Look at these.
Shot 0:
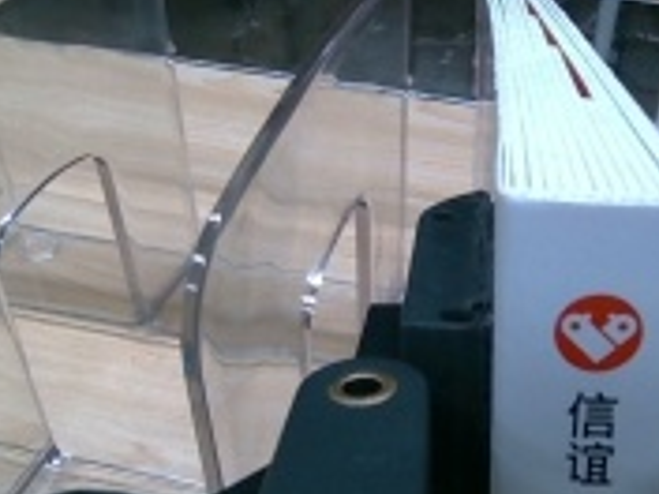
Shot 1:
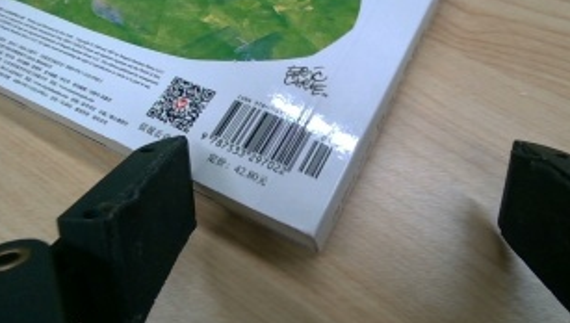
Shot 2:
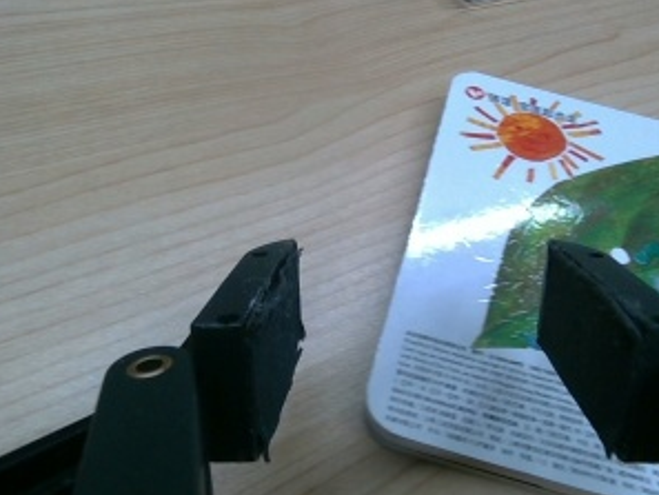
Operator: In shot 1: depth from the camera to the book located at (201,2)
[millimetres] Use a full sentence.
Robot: The book located at (201,2) lies at roughly 120 mm from the camera.
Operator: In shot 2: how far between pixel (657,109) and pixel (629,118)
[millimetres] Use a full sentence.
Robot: The 3D distance between pixel (657,109) and pixel (629,118) comes to 41 mm.
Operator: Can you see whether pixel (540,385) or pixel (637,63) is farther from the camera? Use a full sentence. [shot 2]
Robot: Of pixel (540,385) and pixel (637,63), the more remote from the camera is pixel (637,63).
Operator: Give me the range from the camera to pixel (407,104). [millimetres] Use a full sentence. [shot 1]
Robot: The distance from the camera to pixel (407,104) is 121 mm.
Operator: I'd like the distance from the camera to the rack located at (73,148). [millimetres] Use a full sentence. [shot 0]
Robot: The range from the camera to the rack located at (73,148) is 236 mm.
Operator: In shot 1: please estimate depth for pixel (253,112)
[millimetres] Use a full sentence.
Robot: The picture puts pixel (253,112) at a depth of 98 mm.
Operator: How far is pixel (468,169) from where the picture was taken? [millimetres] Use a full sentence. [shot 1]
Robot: The picture puts pixel (468,169) at a depth of 109 mm.
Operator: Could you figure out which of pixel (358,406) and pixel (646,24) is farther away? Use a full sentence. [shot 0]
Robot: Of pixel (358,406) and pixel (646,24), the more distant from the viewpoint is pixel (646,24).
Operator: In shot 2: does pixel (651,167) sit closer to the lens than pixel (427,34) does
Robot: yep
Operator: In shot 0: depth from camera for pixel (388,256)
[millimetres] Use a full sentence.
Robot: The camera is separated from pixel (388,256) by 263 mm.
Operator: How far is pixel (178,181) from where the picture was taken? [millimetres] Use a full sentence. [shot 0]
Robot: The distance between the camera and pixel (178,181) comes out to 284 mm.
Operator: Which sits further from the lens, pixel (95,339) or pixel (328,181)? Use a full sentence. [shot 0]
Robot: Comparing pixel (95,339) and pixel (328,181), the more distant object is pixel (95,339).
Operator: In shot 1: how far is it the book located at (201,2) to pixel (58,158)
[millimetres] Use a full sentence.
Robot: The real-world distance between the book located at (201,2) and pixel (58,158) is approximately 64 mm.
